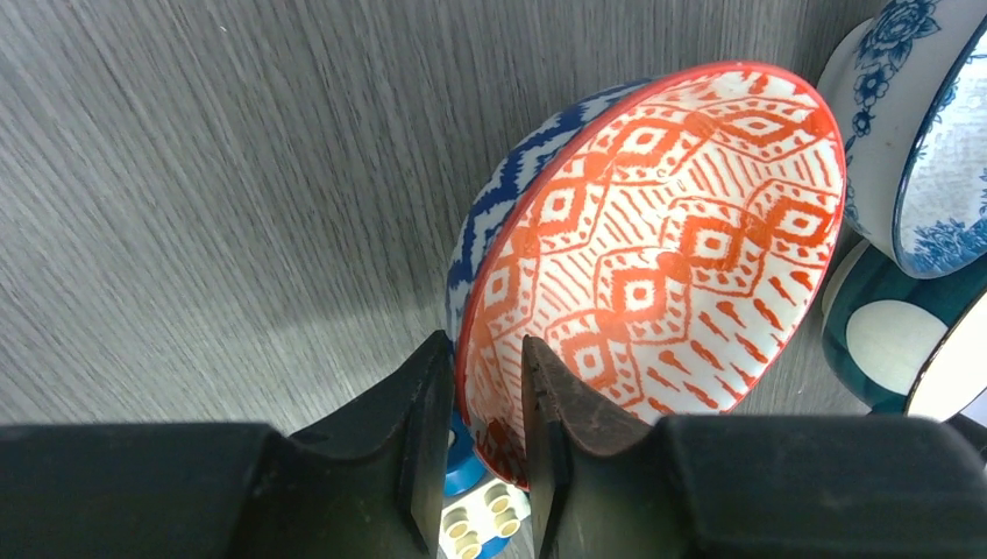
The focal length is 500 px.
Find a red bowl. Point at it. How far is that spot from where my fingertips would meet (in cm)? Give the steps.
Where the fingertips would meet: at (484, 343), depth ≈ 14.9 cm
Red bowl: at (664, 232), depth ≈ 16.2 cm
Forward = object depth − fingertip depth = 16.2 − 14.9 = 1.3 cm
Right of the fingertips ≈ 5.8 cm
Down from the fingertips ≈ -3.4 cm
Distance = √(forward² + right² + down²) = √(1.3² + 5.8² + (-3.4)²) = 6.8 cm
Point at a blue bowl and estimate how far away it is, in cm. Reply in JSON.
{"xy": [909, 140], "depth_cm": 13.8}
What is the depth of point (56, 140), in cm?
10.0
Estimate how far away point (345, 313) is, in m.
0.147
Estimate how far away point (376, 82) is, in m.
0.121
